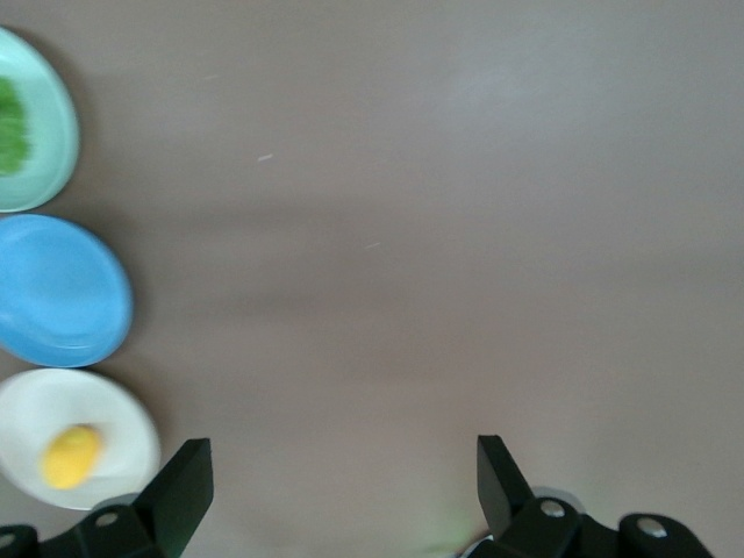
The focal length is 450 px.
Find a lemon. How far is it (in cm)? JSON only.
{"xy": [70, 457], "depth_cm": 57.6}
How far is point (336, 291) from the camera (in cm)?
55.5
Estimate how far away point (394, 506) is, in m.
0.65
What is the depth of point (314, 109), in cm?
49.2
